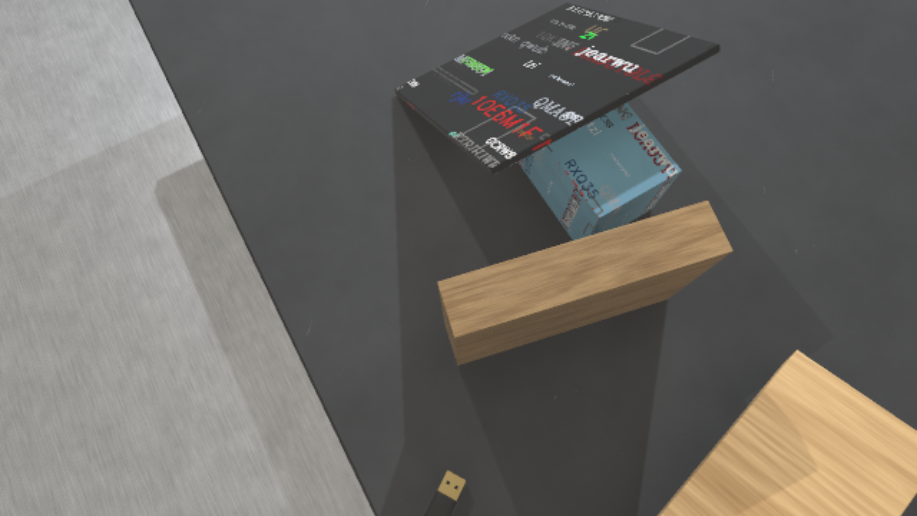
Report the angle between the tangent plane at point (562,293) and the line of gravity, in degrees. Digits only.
90

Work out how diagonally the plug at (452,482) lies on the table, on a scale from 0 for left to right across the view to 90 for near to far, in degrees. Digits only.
63

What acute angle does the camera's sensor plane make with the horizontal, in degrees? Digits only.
19

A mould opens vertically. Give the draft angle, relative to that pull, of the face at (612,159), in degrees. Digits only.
90

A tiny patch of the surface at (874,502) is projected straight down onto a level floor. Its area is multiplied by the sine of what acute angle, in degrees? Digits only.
76

